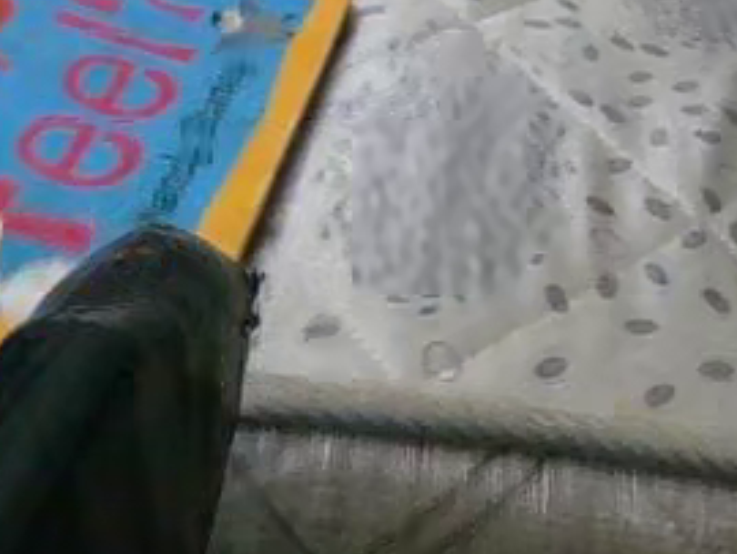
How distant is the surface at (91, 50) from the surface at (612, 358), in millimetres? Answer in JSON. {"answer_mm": 151}
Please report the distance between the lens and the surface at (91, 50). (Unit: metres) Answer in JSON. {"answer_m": 0.290}
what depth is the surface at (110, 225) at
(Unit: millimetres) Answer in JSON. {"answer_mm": 255}
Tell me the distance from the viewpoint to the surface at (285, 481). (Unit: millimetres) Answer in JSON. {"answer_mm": 241}
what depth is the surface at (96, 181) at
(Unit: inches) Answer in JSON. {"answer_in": 10.3}
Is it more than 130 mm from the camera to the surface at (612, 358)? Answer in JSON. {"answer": true}
